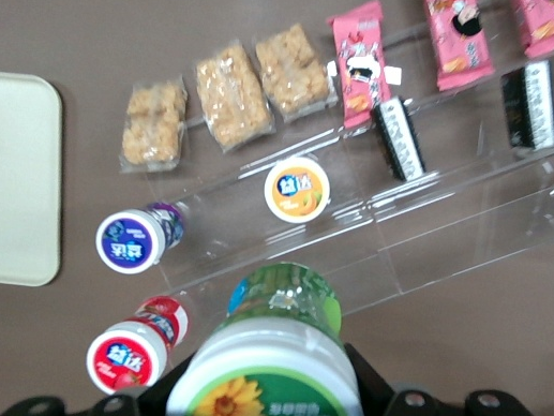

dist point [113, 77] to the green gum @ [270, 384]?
507 millimetres
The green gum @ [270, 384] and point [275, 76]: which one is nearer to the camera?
the green gum @ [270, 384]
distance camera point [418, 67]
481 millimetres
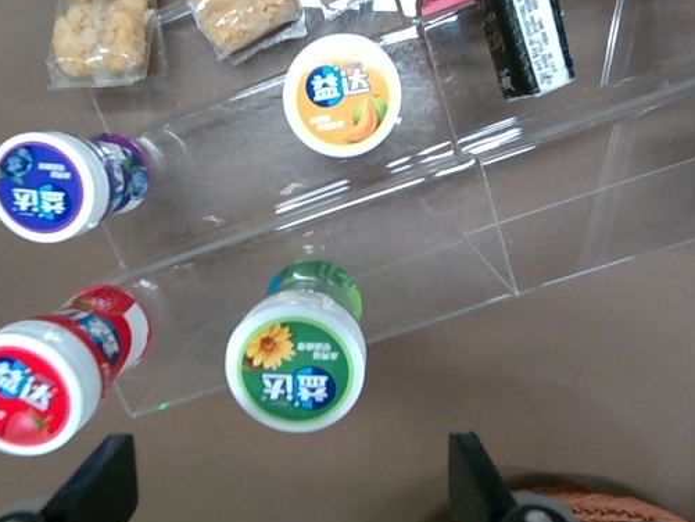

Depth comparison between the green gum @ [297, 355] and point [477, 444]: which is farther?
the green gum @ [297, 355]
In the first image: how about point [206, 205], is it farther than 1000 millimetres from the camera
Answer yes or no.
no
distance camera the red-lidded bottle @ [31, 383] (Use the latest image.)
213 millimetres
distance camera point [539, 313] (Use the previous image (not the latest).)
505 millimetres
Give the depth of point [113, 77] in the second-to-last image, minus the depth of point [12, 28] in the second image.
122 millimetres
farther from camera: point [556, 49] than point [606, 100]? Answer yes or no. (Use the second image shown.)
no
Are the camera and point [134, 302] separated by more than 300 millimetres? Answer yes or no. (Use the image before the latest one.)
yes
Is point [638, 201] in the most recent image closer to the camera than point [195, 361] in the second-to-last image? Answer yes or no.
no
